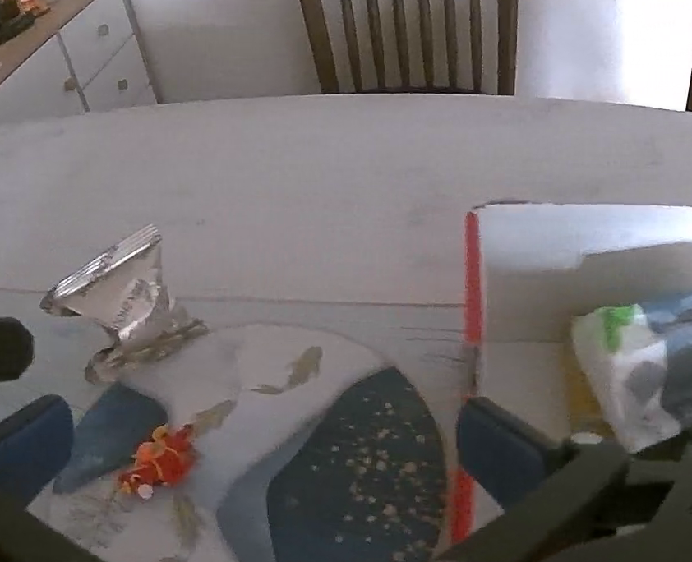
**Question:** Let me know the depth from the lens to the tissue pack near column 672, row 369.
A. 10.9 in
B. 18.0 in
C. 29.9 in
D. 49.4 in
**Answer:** A

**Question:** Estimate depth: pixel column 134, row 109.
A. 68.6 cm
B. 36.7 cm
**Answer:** A

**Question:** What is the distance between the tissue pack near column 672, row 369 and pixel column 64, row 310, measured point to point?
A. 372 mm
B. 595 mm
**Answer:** A

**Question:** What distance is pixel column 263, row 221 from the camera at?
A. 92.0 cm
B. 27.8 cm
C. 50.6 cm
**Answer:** C

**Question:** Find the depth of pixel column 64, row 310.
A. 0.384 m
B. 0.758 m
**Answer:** A

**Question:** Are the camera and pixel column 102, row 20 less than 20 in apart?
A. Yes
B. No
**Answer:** B

